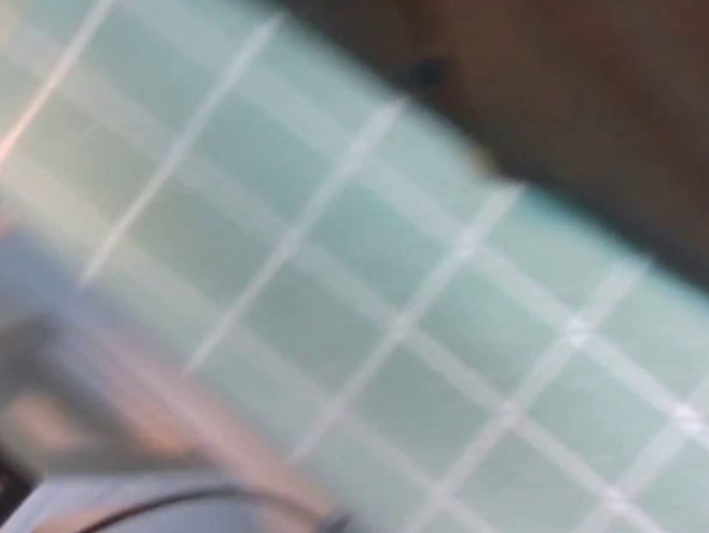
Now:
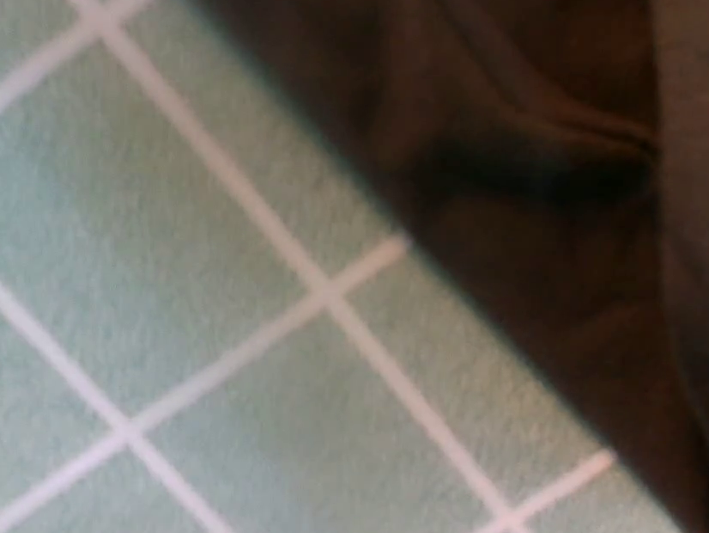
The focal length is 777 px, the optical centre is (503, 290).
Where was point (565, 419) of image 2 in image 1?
[491, 177]
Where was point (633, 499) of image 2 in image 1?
[534, 209]
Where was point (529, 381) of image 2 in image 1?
[469, 163]
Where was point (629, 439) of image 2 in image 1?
[522, 177]
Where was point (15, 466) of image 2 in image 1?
[254, 259]
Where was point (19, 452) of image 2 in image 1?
[255, 252]
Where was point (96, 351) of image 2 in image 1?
[279, 196]
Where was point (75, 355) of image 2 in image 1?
[271, 200]
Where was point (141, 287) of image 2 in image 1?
[292, 162]
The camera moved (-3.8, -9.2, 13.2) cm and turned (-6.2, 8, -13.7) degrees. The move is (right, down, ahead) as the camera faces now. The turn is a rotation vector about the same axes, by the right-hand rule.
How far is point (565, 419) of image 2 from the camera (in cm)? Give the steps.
In image 1: (491, 177)
Lens distortion: small
Corrected for the turn = (491, 177) rotated by (6.2, -8, 13.7) degrees = (419, 76)
Shift in y = 76 - 419 = -343 px
Pixels from centre = 76 - 290 = -214 px
Depth = (focal length * move down - pixels from centre * move ahead) / shift = (777 * (-9.2) - (-214) * 13.2) / (-343) = (-7148.4 - (-2824.8)) / (-343) = -4323.6 / (-343) = 12.6 cm
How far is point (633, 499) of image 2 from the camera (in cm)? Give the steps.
In image 1: (534, 209)
Lens distortion: small
Corrected for the turn = (534, 209) rotated by (6.2, -8, 13.7) degrees = (455, 120)
Shift in y = 120 - 499 = -379 px
Pixels from centre = 120 - 290 = -170 px
Depth = (focal length * move down - pixels from centre * move ahead) / shift = (777 * (-9.2) - (-170) * 13.2) / (-379) = (-7148.4 - (-2244)) / (-379) = -4904.4 / (-379) = 12.9 cm
